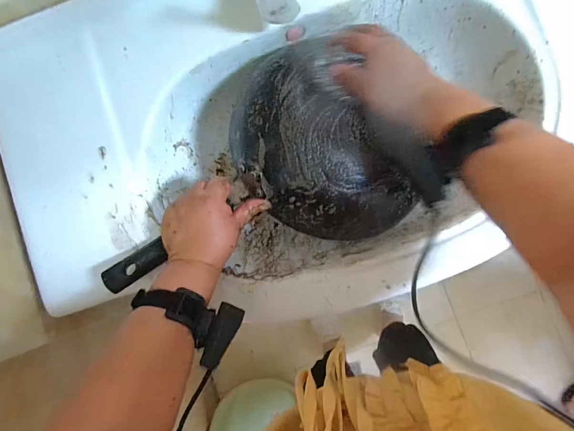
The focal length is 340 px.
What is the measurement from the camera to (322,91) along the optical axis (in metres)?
0.399

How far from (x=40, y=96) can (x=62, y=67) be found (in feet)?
0.166

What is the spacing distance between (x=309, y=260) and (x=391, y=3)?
380mm

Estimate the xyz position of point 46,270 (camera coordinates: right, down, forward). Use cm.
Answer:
(-32.2, 7.3, 45.5)

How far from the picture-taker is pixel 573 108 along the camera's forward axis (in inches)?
16.91

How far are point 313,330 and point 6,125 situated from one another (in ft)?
1.630

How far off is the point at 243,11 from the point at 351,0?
0.145m

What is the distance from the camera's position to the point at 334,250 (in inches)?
18.92

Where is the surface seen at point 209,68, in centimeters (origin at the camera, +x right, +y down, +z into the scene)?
(-11.1, -21.0, 48.6)

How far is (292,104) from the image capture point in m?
0.399

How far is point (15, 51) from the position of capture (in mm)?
459

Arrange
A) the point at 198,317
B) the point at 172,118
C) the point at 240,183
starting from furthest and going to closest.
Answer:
the point at 172,118 > the point at 240,183 > the point at 198,317

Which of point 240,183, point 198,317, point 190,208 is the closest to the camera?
point 198,317

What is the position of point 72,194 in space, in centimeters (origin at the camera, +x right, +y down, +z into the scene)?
(-28.7, -2.8, 45.5)

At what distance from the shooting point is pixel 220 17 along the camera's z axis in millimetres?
458

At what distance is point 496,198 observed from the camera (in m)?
0.300

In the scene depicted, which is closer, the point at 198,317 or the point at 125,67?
the point at 198,317

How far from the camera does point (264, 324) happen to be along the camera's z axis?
0.423 metres

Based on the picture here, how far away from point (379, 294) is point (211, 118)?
37.1 centimetres

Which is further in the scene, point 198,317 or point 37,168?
point 37,168

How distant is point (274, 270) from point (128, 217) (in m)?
0.208

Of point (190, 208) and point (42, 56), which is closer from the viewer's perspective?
point (190, 208)

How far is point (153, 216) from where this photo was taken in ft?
1.509
